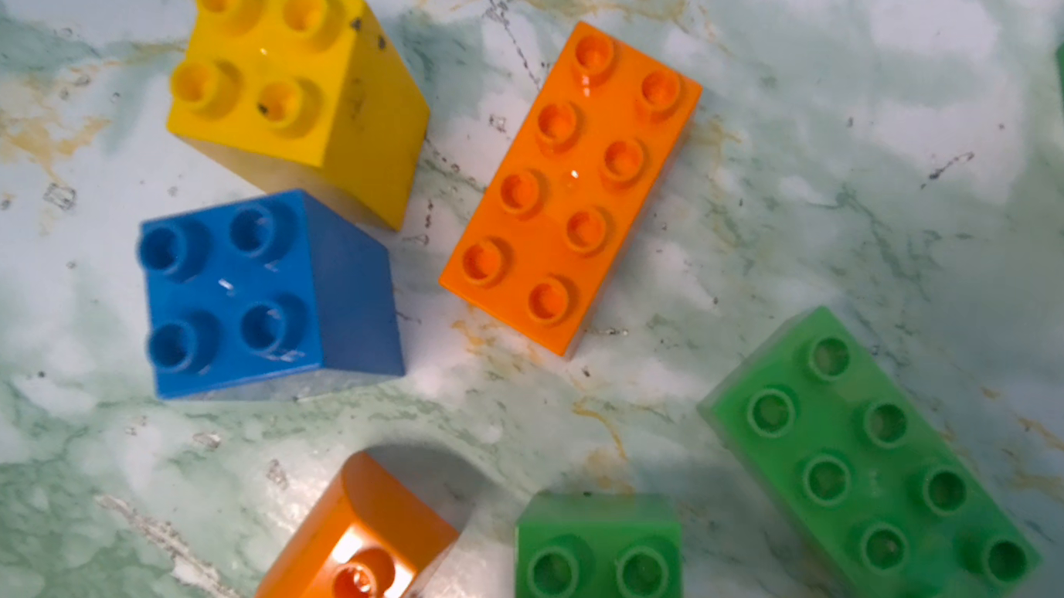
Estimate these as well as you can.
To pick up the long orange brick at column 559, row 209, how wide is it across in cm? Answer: 3.2
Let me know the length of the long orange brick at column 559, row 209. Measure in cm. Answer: 6.3
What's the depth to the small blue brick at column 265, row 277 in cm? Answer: 9.5
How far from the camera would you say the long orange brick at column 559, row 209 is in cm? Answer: 11.3
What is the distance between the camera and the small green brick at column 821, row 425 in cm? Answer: 10.7
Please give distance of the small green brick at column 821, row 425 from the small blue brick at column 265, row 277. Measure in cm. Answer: 11.2
